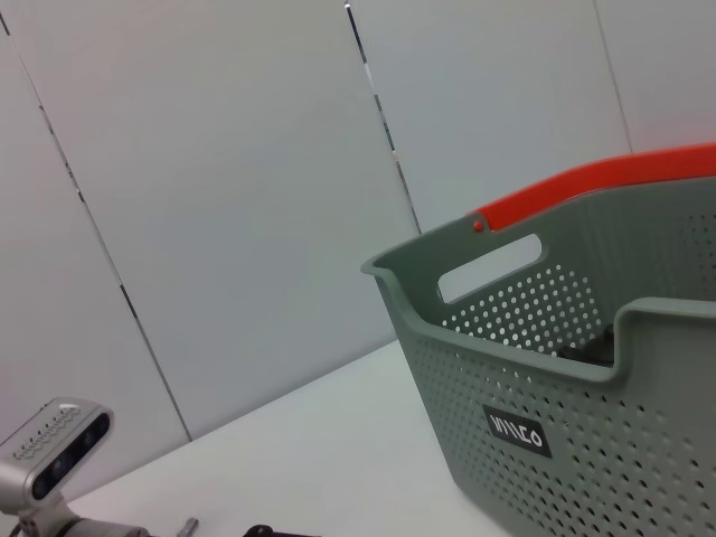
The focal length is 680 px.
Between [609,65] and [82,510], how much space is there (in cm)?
71.2

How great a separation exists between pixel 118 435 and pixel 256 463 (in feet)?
0.72

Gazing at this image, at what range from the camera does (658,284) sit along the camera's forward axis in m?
0.59

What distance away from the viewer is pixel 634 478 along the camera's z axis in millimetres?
316

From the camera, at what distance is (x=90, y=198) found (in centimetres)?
80.0

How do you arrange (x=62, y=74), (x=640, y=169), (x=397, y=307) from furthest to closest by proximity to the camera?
(x=62, y=74) > (x=640, y=169) > (x=397, y=307)

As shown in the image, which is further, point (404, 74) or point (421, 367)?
point (404, 74)

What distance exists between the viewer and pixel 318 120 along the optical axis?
0.88 metres

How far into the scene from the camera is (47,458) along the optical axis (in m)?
0.44

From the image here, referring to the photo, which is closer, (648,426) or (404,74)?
(648,426)

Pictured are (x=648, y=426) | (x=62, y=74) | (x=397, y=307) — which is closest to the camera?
(x=648, y=426)

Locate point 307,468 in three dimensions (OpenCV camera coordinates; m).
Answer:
(-0.057, 0.195, 0.667)

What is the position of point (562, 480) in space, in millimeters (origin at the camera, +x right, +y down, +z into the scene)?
(107, 114, 370)

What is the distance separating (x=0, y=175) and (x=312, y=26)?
0.41 m

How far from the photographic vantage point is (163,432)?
0.85m

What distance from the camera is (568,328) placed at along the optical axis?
61.3 cm

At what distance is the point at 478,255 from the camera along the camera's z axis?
0.58 m

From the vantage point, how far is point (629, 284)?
1.983 ft

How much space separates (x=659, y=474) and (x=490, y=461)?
0.504 ft

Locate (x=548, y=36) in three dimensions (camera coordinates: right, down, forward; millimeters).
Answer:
(172, -219, 640)

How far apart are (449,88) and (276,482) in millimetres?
476

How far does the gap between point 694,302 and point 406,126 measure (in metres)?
0.67

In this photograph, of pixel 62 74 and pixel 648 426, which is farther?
pixel 62 74
